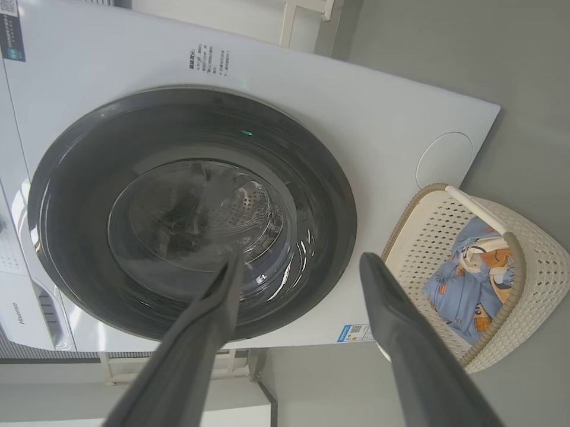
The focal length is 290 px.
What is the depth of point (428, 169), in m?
0.500
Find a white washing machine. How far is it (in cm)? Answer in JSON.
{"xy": [153, 144], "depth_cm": 35.8}
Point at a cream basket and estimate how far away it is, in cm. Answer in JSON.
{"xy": [440, 209], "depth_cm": 49.6}
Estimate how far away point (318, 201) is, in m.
0.447
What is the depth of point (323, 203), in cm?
44.9
